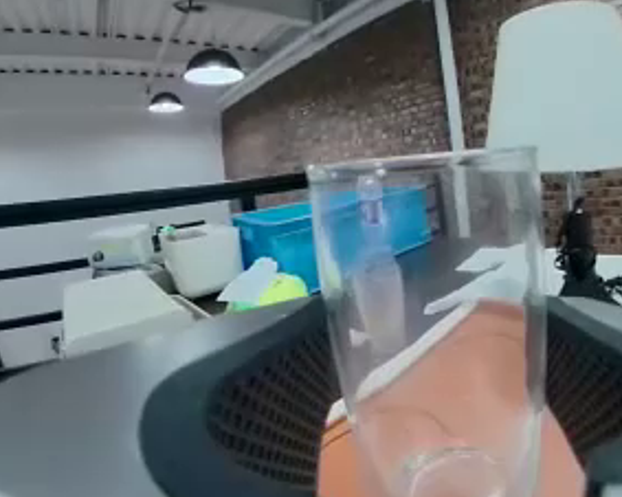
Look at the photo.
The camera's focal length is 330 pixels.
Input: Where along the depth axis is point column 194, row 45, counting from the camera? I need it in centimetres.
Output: around 426.2 centimetres
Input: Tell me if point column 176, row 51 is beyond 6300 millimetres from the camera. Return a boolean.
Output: false
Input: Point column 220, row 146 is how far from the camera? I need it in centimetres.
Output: around 532.1 centimetres
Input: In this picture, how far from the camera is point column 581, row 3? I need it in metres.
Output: around 0.177 metres
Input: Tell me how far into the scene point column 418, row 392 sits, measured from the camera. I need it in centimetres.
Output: around 8.3 centimetres
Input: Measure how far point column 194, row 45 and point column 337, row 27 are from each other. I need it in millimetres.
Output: around 2379 millimetres
